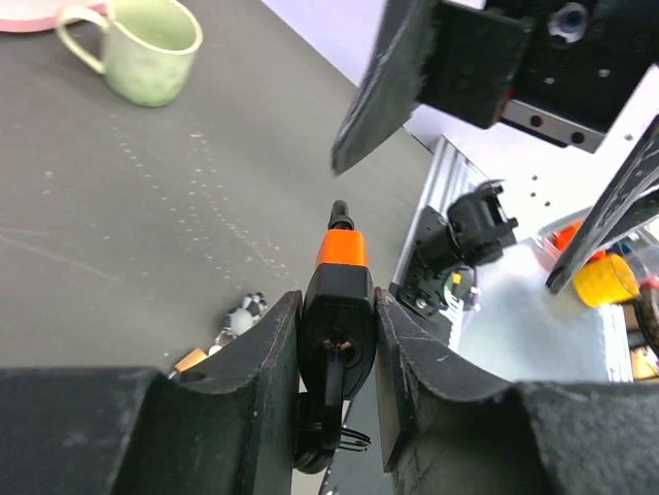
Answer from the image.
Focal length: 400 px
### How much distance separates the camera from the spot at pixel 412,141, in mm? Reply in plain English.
The depth of the spot at pixel 412,141 is 743 millimeters.

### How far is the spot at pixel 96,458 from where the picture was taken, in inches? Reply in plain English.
Along the camera's viewing axis, the spot at pixel 96,458 is 1.2 inches out.

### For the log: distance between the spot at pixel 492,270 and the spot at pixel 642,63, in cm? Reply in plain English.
From the spot at pixel 492,270 to the spot at pixel 642,63 it is 57.1 centimeters.

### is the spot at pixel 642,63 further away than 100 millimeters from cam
yes

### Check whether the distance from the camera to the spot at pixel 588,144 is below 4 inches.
no

